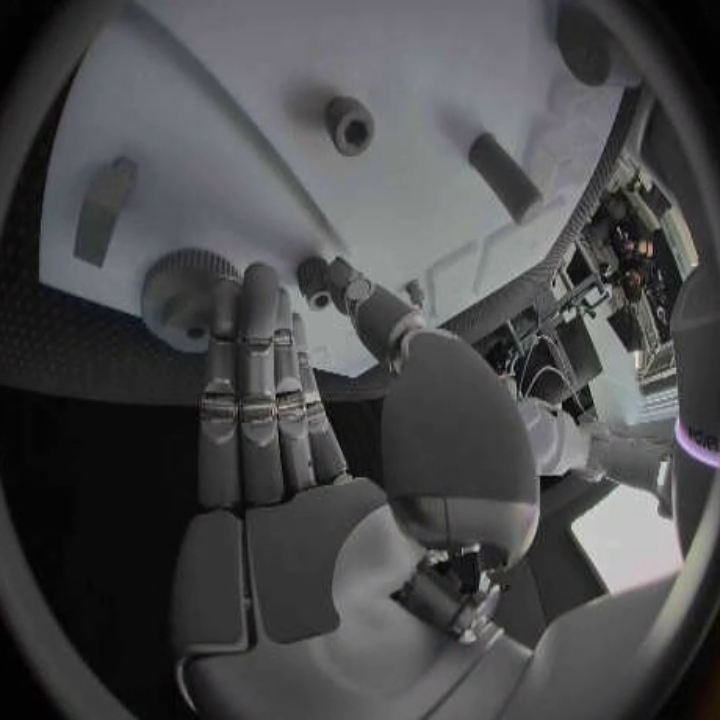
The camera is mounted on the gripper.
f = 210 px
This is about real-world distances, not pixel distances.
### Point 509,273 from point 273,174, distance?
30.9 cm

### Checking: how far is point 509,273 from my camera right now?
24.9 cm

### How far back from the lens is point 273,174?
6.9 cm

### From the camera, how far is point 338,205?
8.3 cm

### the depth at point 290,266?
11.6 cm

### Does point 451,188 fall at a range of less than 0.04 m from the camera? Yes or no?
No

